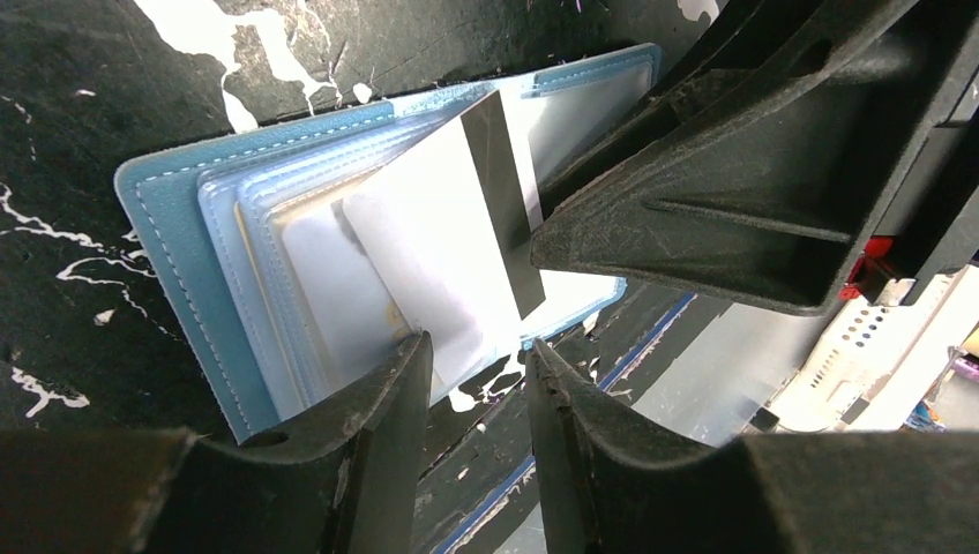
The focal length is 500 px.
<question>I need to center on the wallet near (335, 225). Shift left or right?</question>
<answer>Left, that's it.</answer>
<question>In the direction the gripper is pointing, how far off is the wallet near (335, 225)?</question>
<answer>Approximately 6 millimeters.</answer>
